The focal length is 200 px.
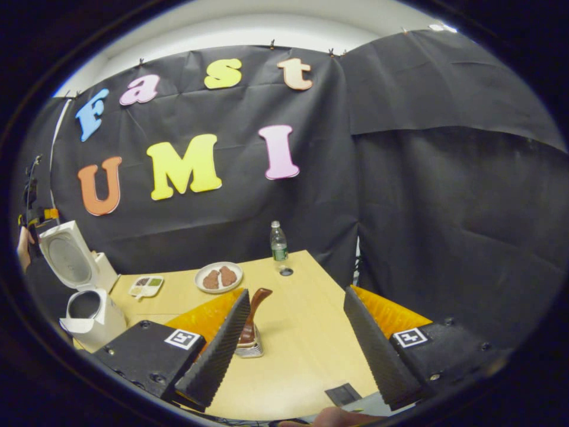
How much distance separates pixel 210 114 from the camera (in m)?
0.82

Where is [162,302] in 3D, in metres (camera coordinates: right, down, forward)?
(-0.467, 0.375, 0.537)

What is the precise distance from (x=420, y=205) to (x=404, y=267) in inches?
14.36

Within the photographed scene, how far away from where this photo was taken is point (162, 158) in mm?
775

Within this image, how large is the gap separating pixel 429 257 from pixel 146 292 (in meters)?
1.23

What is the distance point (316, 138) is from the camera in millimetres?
1000

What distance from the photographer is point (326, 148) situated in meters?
1.02

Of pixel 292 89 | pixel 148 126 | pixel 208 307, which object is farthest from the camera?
pixel 292 89

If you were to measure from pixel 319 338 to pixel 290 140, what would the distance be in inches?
38.94

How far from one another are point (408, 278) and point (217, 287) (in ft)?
2.91

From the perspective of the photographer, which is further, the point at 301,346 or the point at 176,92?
the point at 176,92

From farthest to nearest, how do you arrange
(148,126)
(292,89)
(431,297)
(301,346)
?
(292,89) → (148,126) → (431,297) → (301,346)

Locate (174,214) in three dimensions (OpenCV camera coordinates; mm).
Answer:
(-540, 5, 829)

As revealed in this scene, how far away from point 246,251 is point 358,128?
1.01 metres

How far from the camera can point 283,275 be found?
2.299 feet

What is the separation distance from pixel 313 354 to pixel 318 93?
53.55 inches

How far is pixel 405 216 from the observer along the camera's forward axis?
2.550 ft

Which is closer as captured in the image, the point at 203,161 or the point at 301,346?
the point at 301,346

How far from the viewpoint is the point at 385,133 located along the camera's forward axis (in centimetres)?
80.1

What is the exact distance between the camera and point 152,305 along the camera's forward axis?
514mm

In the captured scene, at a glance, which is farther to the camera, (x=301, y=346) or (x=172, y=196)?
(x=172, y=196)

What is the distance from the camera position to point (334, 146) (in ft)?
3.33

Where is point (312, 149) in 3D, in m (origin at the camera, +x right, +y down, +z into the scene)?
(0.153, -0.405, 1.002)
